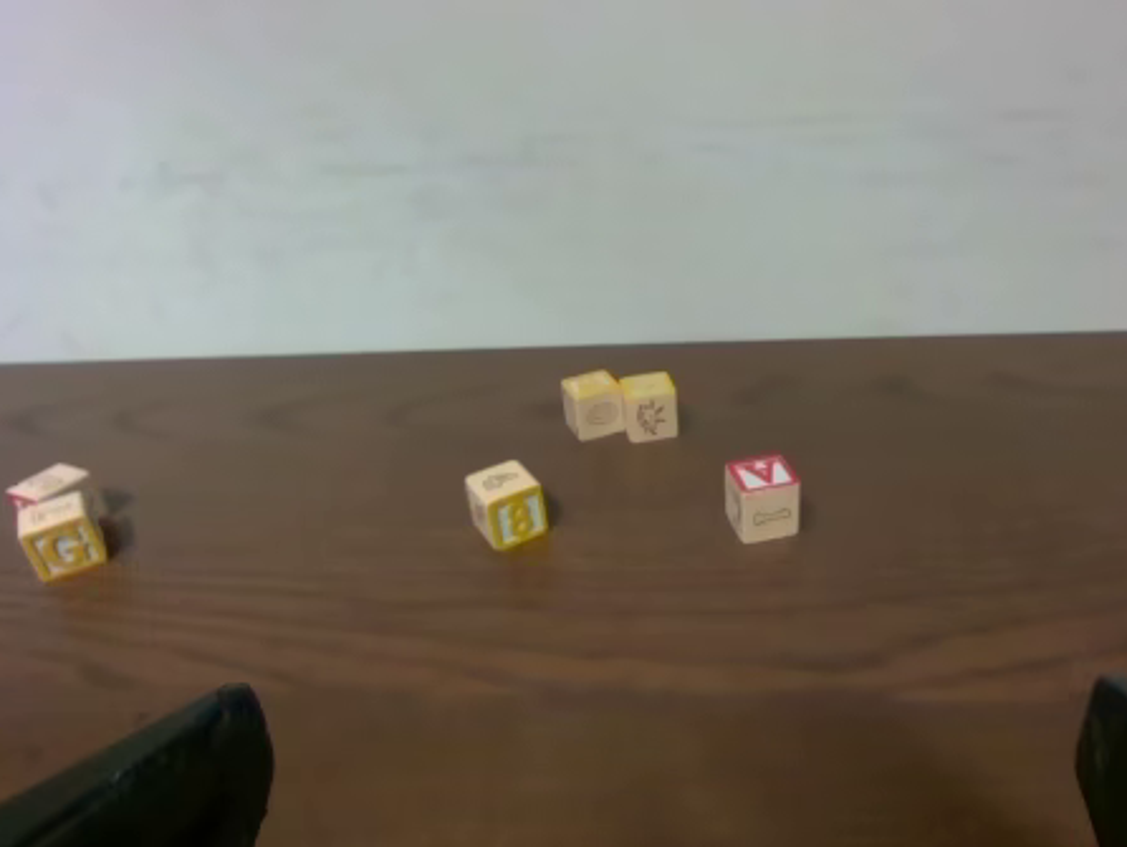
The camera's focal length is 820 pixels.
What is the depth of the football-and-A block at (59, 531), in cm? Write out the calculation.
True size ≈ 4.0 cm
Edges: (48, 498), (73, 573)
Size in pixels = √((73 - 48)² + (573 - 498)²) = 79 px
Depth = focal length · true size / size in pixels = 820 · 4.0 / 79 = 41.5 cm
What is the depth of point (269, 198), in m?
0.587
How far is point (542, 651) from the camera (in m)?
0.347
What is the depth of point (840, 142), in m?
0.530
